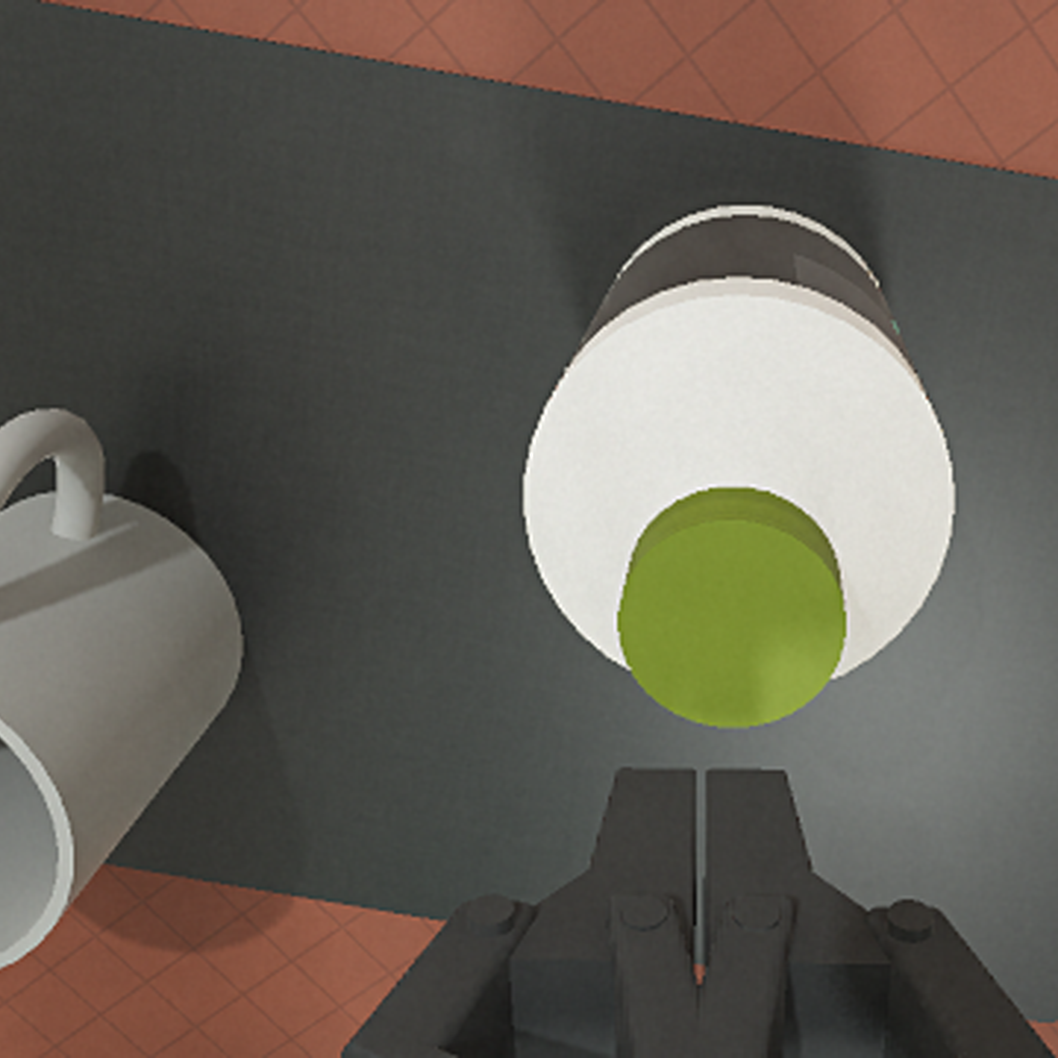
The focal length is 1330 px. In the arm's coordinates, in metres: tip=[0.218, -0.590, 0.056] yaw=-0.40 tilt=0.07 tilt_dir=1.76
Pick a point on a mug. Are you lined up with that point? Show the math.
Mug: pixel (45, 659)
Spot straight below the gripper: (712, 669)
Offset right in the image ≈ -0.136 m
Offset up in the image ≈ -0.029 m
Image right, in the arm's axes = (cos(yaw), sin(yaw)) = (cos(-0.40), sin(-0.40)) = (0.921, -0.389)
Image up, in the arm's axes = (-sin(yaw), cos(yaw)) = (0.389, 0.921)
Move = offset right × image right + offset up × image up = -0.136 × (0.921, -0.389) + (-0.029) × (0.389, 0.921) = (-0.137, 0.026) m
Target = tip + move = (0.218, -0.590) + (-0.137, 0.026) = (0.081, -0.564) m
Distance to move = √((-0.137)² + 0.026²) = 0.139 m
Lined up (within 0.02 m)? 0.139 ≥ 0.02, so no
